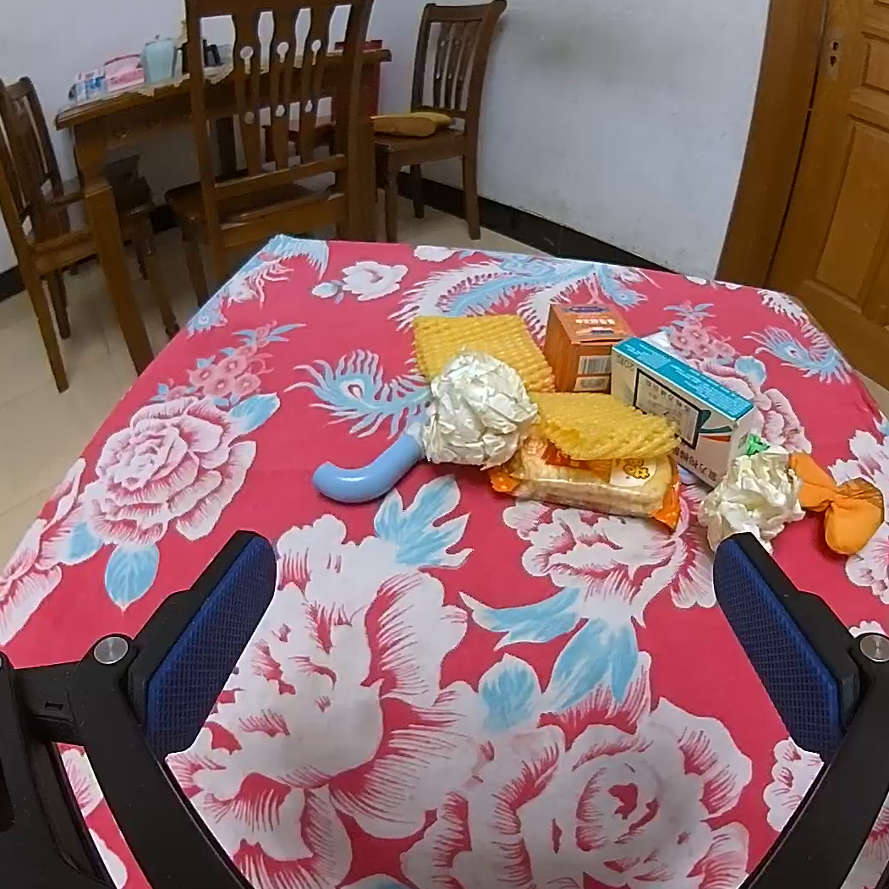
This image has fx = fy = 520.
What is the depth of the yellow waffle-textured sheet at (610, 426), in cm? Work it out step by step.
Real span ≈ 6.6 cm
Opposite edges: (537, 426), (671, 426)
Apparent span = 671 − 537 = 134 px
Distance from the camera = focal length × real span ÷ apparent span = 520 × 6.6 ÷ 134 = 25.6 cm
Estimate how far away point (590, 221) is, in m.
1.70
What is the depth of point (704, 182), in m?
1.35
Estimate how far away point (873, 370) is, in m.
1.35
